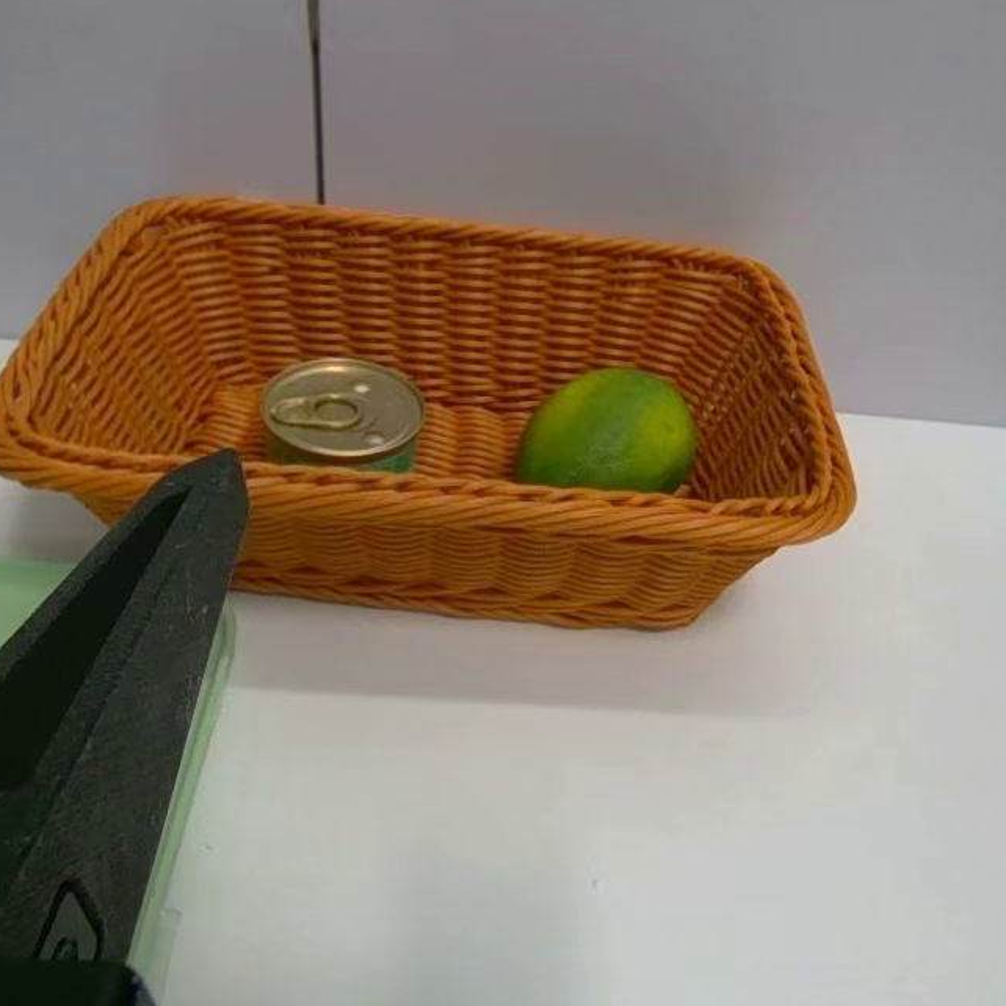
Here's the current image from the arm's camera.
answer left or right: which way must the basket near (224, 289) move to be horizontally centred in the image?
Right.
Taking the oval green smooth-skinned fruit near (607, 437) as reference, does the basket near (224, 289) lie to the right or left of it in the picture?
Left.
